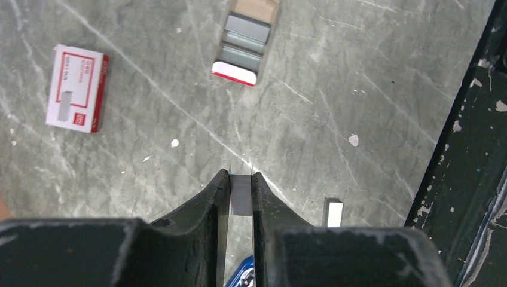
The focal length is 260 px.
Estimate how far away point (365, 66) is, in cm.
22.5
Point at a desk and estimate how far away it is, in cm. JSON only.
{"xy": [370, 89], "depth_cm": 22.6}
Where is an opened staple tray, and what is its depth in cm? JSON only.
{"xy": [244, 45], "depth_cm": 21.6}
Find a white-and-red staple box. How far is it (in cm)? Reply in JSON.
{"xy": [78, 88], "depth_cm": 21.6}
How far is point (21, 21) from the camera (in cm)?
22.1
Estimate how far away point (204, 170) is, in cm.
23.2
